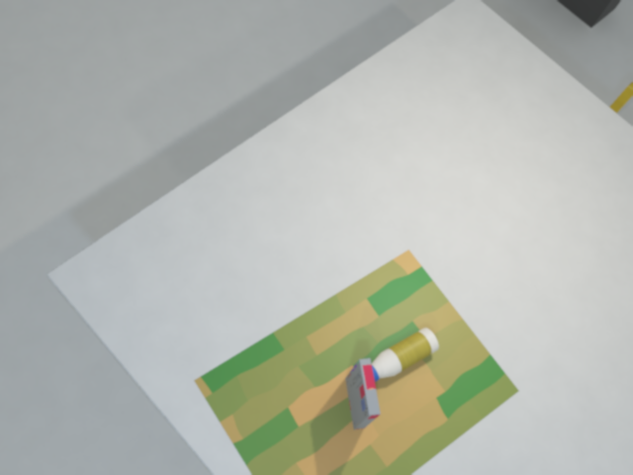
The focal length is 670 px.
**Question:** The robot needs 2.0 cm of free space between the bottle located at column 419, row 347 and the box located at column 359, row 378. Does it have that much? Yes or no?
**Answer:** no

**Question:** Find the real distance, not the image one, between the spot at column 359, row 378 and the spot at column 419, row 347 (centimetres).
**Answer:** 14.8

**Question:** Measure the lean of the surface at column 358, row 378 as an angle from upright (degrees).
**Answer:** 1

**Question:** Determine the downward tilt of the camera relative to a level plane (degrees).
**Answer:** 62

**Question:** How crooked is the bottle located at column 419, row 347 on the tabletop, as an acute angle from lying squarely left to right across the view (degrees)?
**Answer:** 31

